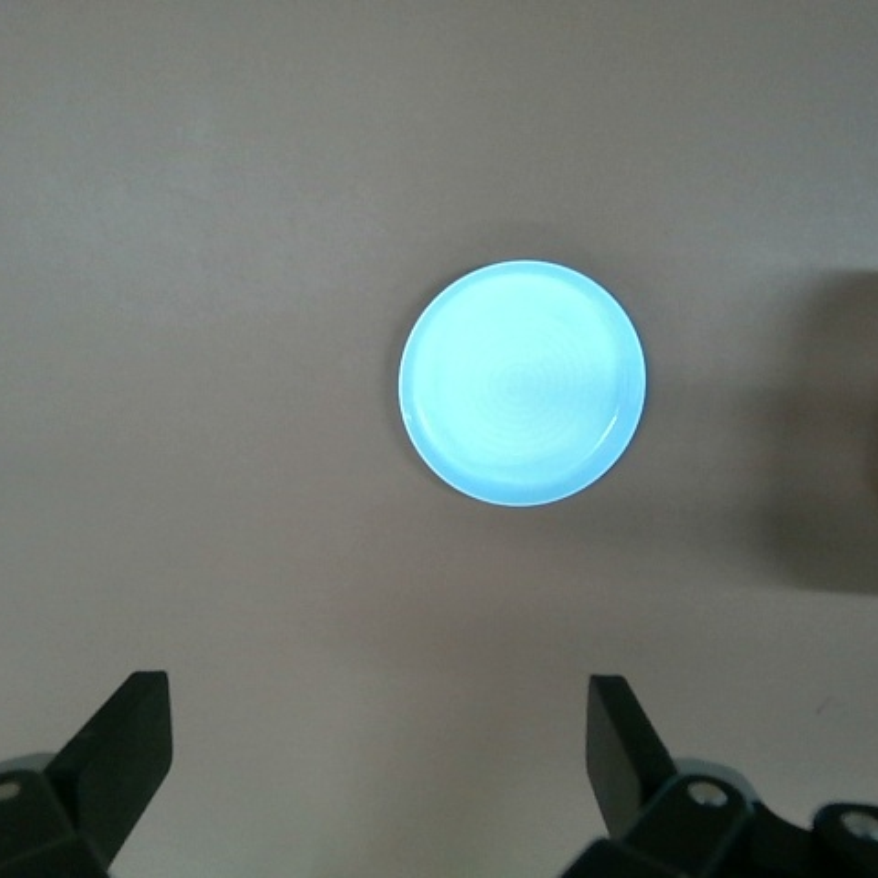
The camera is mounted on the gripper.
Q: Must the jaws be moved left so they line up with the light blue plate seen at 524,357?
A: no
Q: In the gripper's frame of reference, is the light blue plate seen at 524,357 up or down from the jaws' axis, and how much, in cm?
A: 9.7 centimeters up
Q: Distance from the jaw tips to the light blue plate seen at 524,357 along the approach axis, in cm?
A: 39.1 centimeters
